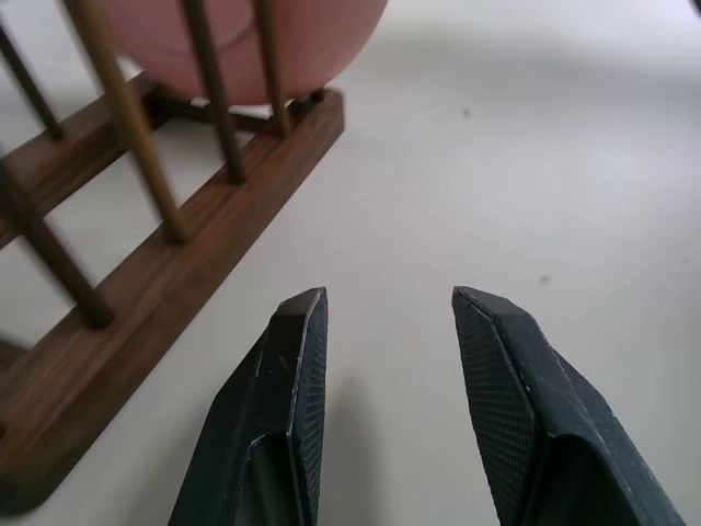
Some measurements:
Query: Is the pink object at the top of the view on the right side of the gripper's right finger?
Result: No, the pink object is toward the upper left, not to the right of the right finger.
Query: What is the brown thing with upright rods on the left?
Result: A wooden rack
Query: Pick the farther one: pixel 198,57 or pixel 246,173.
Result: Pixel 246,173.
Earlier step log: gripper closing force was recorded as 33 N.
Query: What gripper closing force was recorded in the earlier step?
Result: 33 N
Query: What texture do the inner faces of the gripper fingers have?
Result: They have a fine grid-like, ridged texture.
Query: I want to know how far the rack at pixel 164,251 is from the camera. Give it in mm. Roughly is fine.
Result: 156 mm.
